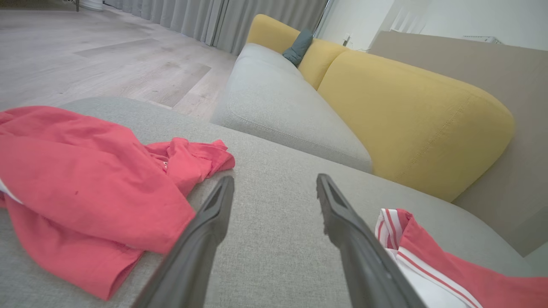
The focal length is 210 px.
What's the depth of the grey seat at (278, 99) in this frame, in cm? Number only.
76.0

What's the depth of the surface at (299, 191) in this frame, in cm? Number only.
31.8

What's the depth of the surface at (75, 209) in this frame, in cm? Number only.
15.0

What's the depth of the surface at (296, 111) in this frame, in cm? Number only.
72.2

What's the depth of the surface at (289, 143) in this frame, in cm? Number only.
62.3

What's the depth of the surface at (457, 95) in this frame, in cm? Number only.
59.7

